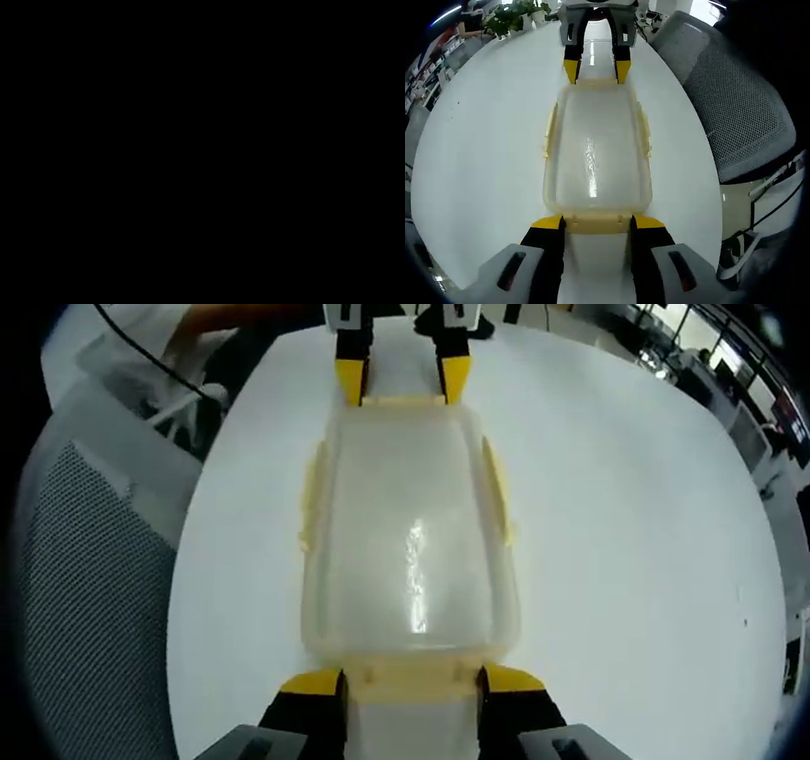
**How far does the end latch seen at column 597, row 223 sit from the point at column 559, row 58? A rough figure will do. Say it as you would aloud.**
thirty-two centimetres

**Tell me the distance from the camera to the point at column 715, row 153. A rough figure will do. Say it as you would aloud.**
sixteen centimetres

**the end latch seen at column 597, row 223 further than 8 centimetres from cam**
yes

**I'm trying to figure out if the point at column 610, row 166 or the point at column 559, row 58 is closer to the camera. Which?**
the point at column 610, row 166

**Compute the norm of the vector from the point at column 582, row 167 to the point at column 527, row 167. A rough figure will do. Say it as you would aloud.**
seven centimetres

